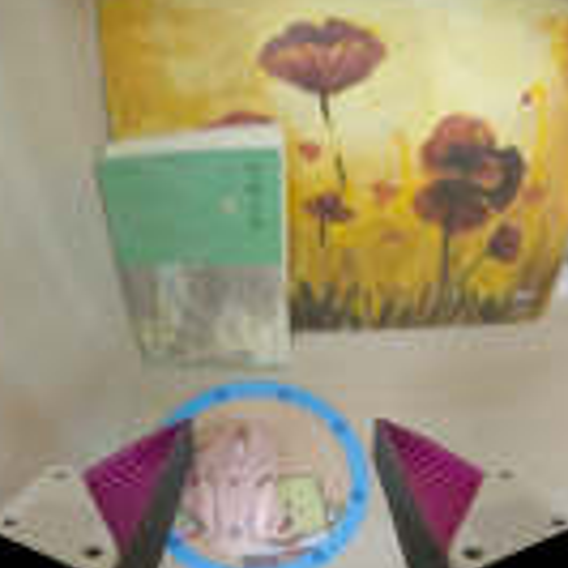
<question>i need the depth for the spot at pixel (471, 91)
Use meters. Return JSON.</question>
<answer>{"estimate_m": 0.28}</answer>
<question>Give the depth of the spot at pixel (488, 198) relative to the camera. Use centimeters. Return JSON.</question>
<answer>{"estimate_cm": 33}</answer>
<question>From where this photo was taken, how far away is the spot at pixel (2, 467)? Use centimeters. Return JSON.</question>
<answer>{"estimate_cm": 16}</answer>
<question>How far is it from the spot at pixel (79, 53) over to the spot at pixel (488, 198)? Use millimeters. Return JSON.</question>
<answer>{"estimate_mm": 413}</answer>
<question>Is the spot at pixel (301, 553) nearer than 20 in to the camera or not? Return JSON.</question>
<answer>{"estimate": true}</answer>
